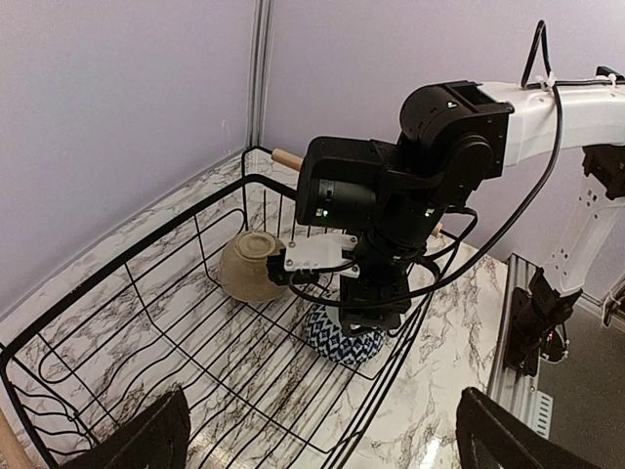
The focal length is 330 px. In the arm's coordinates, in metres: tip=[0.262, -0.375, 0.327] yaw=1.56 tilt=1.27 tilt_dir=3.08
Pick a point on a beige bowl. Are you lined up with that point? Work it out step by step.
Beige bowl: at (244, 276)
Where the gripper would land if it went straight down: below the image
Offset right in the image ≈ -0.067 m
Offset up in the image ≈ 0.265 m
Image right, in the arm's axes = (cos(yaw), sin(yaw)) = (cos(1.56), sin(1.56)) = (0.011, 1.000)
Image up, in the arm's axes = (-sin(yaw), cos(yaw)) = (-1.000, 0.011)
Move = offset right × image right + offset up × image up = -0.067 × (0.011, 1.000) + 0.265 × (-1.000, 0.011) = (-0.266, -0.064) m
Target = tip + move = (0.262, -0.375) + (-0.266, -0.064) = (-0.004, -0.439) m
Distance to move = √((-0.266)² + (-0.064)²) = 0.274 m
Lined up (within 0.02 m)? 0.274 ≥ 0.02, so no
